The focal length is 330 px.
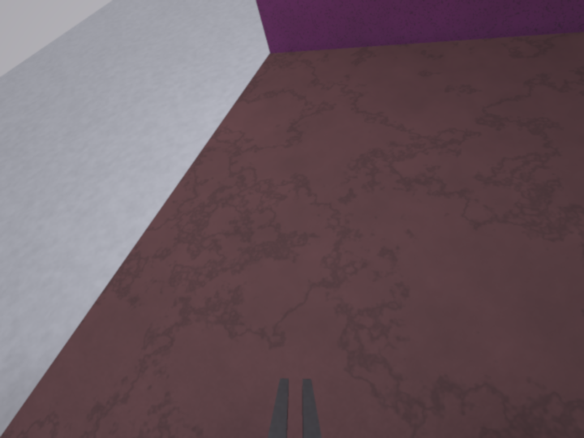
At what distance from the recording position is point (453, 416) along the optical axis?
0.183m

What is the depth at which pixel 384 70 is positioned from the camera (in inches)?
16.44

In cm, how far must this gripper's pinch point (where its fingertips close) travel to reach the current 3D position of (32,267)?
191.8

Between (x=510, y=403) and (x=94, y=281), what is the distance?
1601 mm

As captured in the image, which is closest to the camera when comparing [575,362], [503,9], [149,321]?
[575,362]

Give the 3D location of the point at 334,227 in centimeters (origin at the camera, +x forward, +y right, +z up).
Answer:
(28.2, 3.6, -0.7)

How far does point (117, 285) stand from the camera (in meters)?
0.295

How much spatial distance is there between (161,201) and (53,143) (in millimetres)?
1281

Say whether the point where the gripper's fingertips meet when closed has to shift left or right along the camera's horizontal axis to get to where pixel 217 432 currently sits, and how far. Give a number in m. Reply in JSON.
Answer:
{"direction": "left", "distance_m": 0.047}

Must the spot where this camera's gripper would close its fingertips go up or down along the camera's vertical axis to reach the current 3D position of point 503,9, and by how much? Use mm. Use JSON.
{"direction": "up", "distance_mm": 320}

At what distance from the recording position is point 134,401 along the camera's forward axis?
0.227 metres

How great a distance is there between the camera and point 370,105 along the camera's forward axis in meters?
0.378

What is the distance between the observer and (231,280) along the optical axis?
0.891 ft

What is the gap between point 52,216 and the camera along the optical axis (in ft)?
5.911

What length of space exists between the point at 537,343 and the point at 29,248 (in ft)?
6.841

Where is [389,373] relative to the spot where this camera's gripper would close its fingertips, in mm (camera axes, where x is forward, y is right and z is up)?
(71, 58, -28)

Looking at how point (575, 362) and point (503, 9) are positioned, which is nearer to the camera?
point (575, 362)

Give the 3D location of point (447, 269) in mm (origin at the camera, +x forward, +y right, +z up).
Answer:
(237, 110, -36)

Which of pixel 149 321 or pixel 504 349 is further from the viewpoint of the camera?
pixel 149 321

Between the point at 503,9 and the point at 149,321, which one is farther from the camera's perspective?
the point at 503,9

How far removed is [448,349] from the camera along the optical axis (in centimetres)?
20.5

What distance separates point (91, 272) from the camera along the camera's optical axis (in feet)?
4.861

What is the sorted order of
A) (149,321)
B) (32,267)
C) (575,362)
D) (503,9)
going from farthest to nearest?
(32,267), (503,9), (149,321), (575,362)

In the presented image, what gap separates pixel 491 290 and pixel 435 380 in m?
0.072

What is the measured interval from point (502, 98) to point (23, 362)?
1.679m

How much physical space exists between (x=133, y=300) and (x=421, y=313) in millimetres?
227

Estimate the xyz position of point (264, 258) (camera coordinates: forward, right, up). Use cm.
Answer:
(27.8, -2.3, -3.3)
